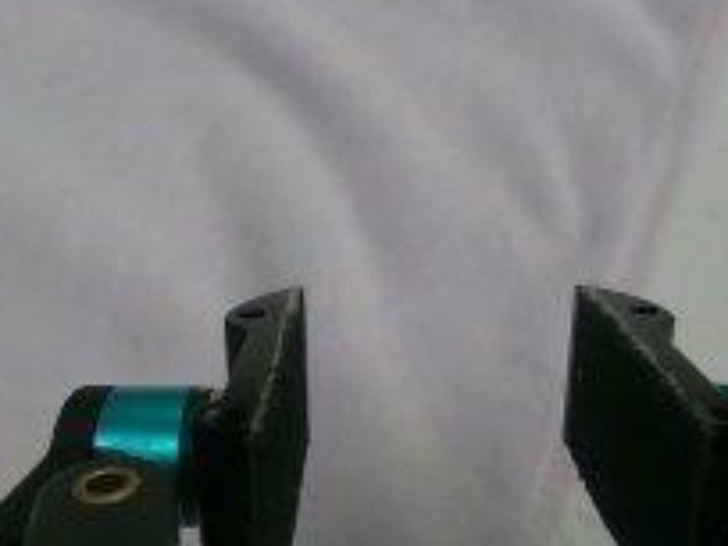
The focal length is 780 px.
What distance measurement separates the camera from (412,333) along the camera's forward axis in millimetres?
159

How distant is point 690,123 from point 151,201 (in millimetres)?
132

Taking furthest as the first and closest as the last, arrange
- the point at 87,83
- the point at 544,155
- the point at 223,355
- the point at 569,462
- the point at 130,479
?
the point at 87,83, the point at 544,155, the point at 223,355, the point at 569,462, the point at 130,479

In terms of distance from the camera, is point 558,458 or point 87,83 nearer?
point 558,458

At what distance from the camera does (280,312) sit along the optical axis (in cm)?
9.5

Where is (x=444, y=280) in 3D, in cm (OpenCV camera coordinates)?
(1.7, 0.2, 16.7)

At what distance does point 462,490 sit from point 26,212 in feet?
0.41

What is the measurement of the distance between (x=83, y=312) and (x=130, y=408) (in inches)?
3.80

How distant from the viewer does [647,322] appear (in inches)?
3.52

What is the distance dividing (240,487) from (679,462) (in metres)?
0.04

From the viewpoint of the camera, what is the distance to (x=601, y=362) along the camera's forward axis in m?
0.09

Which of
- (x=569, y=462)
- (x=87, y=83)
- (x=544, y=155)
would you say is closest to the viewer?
(x=569, y=462)

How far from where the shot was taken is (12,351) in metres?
0.16

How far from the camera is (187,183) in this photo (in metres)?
0.19

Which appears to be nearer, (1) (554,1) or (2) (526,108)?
(2) (526,108)

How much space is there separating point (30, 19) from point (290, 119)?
10.1 centimetres

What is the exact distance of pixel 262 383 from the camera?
7.8 centimetres

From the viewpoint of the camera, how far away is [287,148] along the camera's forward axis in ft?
0.64

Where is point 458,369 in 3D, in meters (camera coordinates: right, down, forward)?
(0.019, 0.019, 0.153)

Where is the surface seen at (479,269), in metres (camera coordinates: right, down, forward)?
(0.025, -0.001, 0.168)

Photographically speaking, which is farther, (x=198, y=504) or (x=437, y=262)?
(x=437, y=262)

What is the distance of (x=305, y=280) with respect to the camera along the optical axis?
170 millimetres

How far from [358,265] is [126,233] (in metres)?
0.06
